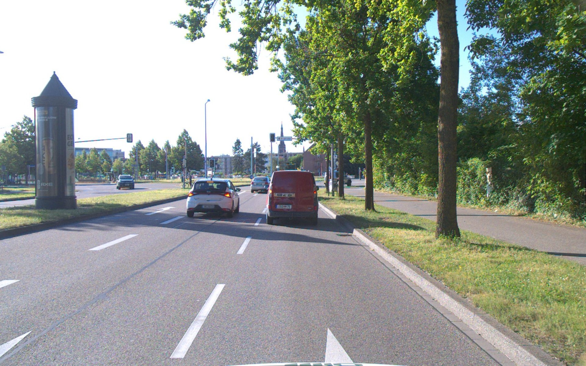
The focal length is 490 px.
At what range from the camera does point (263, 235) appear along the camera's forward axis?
1355cm

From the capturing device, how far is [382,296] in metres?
6.71

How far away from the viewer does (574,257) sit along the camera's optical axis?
8.98 metres

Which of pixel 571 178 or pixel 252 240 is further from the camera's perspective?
pixel 571 178

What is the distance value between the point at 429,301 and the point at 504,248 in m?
4.14

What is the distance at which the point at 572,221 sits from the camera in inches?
554

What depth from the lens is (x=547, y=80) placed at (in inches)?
528

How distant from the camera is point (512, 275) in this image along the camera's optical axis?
6945 millimetres

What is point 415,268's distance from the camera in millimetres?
8010

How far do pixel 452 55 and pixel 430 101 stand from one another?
7.60 m

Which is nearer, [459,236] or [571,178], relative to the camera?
[459,236]

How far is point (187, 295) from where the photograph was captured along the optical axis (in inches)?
257

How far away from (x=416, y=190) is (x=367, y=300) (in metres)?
25.9

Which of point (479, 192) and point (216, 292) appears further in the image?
point (479, 192)

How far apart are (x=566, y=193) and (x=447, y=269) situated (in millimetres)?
9359

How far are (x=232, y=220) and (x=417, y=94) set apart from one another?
788 centimetres

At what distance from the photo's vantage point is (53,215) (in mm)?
16093

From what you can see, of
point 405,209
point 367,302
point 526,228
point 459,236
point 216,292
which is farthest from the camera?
point 405,209

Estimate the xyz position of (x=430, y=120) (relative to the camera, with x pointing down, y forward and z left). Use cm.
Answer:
(-199, 1732, -467)

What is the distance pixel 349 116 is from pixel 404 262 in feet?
40.7

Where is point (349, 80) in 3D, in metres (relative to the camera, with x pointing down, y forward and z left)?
(-3.40, 17.70, -1.84)

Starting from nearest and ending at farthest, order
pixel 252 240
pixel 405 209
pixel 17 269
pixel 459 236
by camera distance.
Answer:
1. pixel 17 269
2. pixel 459 236
3. pixel 252 240
4. pixel 405 209

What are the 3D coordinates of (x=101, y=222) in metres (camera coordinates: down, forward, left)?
(1.36, 16.43, 6.53)
